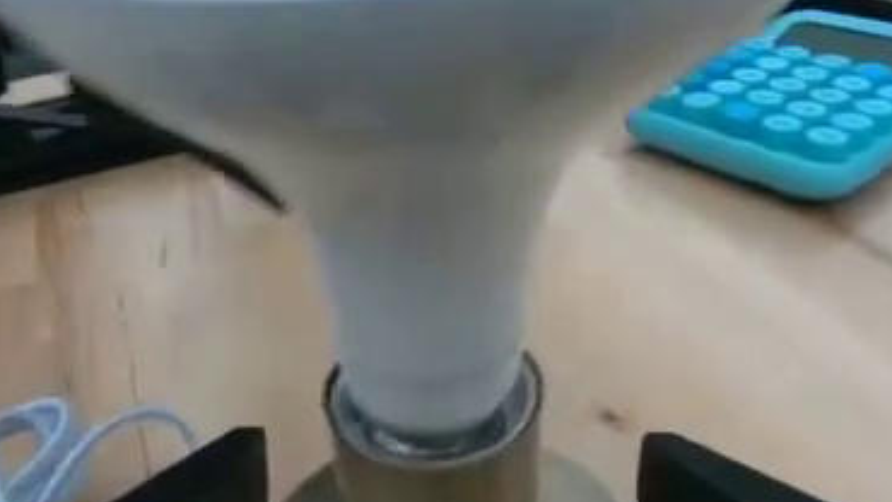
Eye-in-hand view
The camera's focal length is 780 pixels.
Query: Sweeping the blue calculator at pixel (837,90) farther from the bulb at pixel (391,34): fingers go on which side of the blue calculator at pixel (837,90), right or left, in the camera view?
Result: left
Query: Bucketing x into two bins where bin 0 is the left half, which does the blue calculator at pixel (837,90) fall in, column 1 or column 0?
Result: column 1
